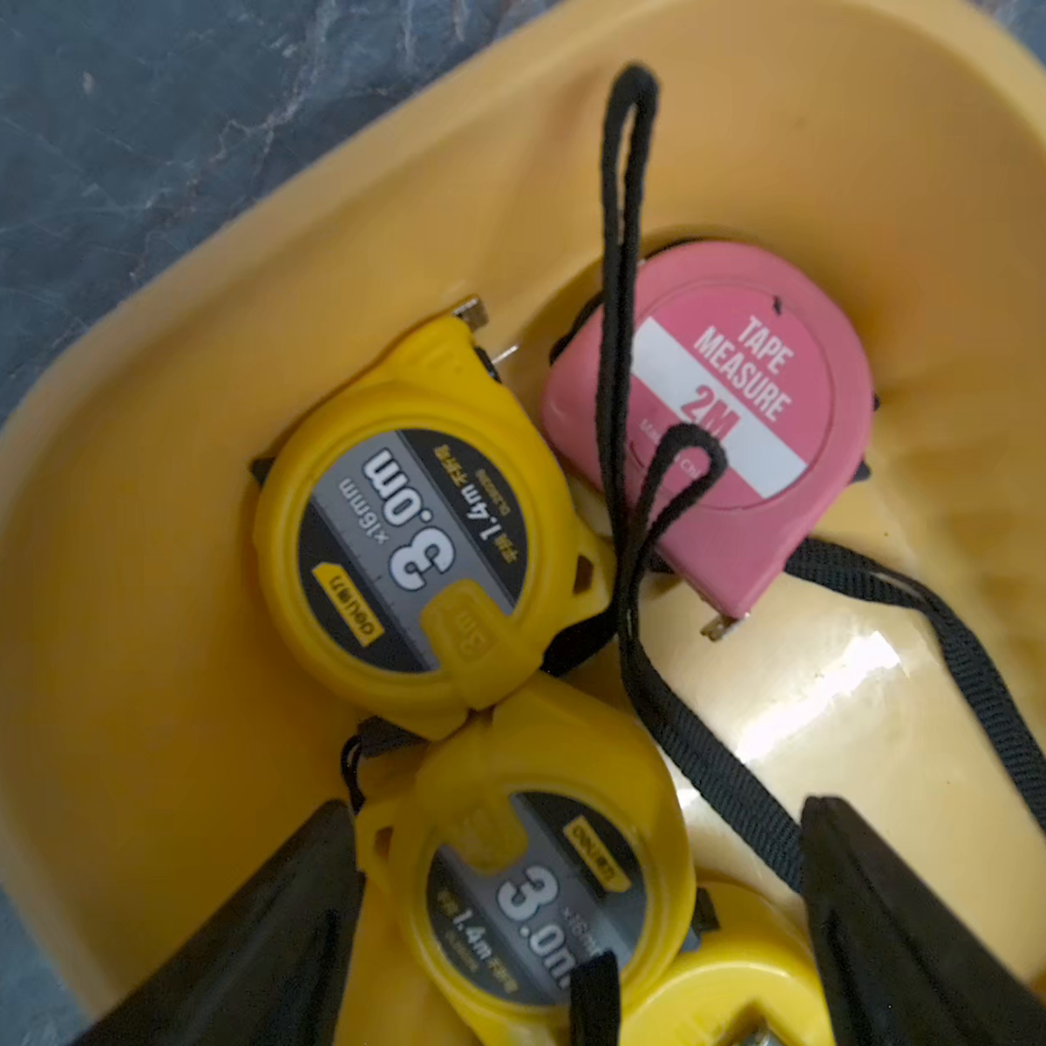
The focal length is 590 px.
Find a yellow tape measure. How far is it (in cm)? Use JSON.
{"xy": [432, 557], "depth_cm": 10.2}
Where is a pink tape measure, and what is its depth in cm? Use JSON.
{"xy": [751, 364], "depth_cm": 11.1}
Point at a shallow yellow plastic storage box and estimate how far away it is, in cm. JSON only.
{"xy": [868, 136], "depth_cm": 8.8}
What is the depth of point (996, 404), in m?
0.103
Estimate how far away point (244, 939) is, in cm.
6.9
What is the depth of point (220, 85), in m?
0.131
